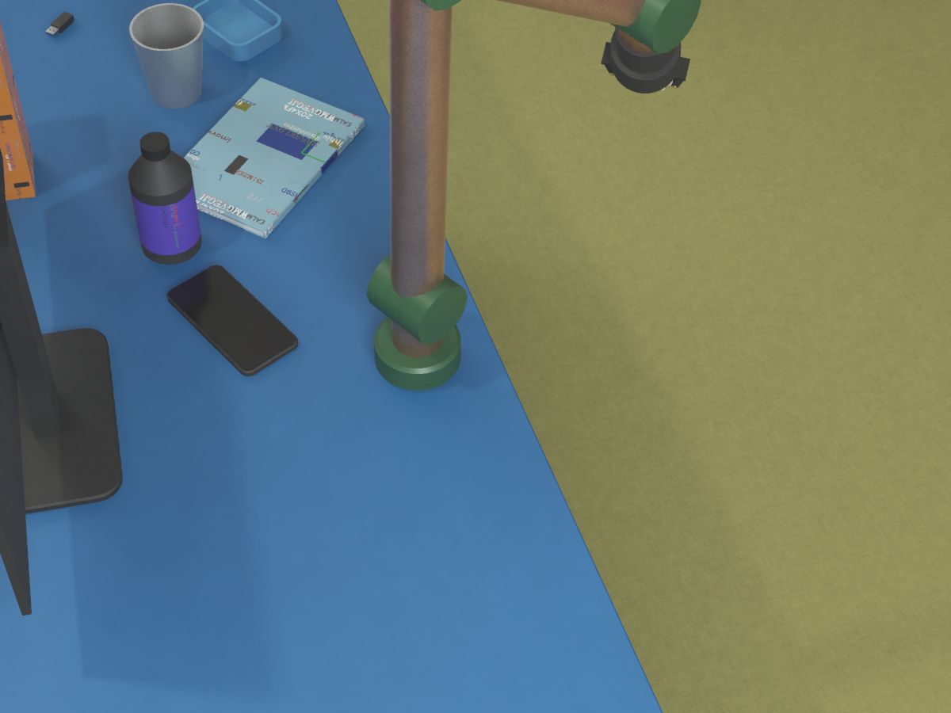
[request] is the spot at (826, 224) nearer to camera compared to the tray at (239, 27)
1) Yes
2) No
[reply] 2) No
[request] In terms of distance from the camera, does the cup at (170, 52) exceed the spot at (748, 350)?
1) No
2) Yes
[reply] 1) No
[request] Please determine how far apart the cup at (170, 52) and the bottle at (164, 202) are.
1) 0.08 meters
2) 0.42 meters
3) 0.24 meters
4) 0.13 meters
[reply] 3) 0.24 meters
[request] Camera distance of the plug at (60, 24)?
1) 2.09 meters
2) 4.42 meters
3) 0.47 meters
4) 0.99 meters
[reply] 1) 2.09 meters
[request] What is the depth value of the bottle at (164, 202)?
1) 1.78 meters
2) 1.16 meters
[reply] 1) 1.78 meters
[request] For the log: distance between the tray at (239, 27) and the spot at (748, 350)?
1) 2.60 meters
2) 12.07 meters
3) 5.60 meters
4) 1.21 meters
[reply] 4) 1.21 meters
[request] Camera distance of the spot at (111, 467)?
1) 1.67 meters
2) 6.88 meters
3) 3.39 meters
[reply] 1) 1.67 meters
